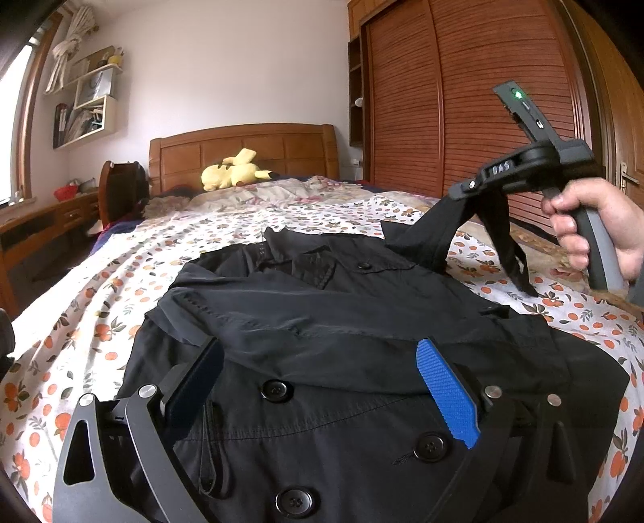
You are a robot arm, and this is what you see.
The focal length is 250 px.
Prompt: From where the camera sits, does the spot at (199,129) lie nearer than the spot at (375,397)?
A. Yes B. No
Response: B

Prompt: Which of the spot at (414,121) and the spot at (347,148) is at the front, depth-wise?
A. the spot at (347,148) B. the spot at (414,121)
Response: B

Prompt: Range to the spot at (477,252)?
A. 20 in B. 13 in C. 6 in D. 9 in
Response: A

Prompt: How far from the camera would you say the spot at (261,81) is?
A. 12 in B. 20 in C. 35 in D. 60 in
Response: D

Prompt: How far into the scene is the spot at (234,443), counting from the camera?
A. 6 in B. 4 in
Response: A

